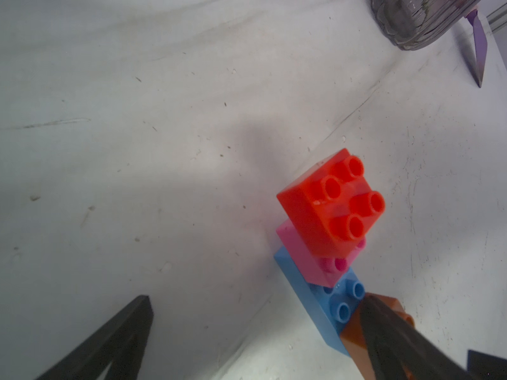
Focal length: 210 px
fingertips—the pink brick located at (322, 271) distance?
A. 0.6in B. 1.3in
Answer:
B
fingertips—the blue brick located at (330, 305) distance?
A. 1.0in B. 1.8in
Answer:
B
